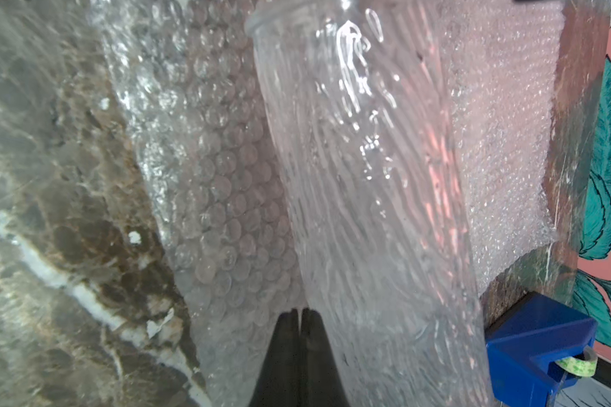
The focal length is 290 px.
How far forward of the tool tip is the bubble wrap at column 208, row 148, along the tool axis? about 5.1 centimetres
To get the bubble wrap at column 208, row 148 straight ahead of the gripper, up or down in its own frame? up
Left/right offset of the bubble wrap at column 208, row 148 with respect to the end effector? left by 3.9 centimetres
